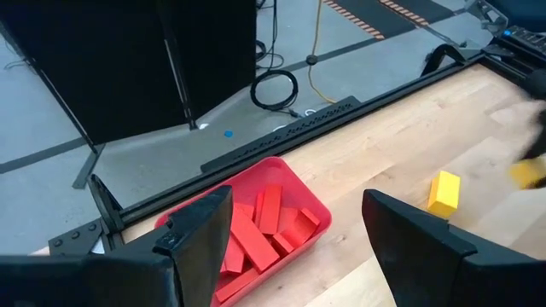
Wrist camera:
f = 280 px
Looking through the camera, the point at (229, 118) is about 1.68 m away.
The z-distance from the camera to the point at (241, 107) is 1.74 m.
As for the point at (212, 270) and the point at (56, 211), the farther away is the point at (56, 211).
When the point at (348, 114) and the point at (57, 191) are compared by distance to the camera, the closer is the point at (348, 114).
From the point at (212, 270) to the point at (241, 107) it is 1.70 m.
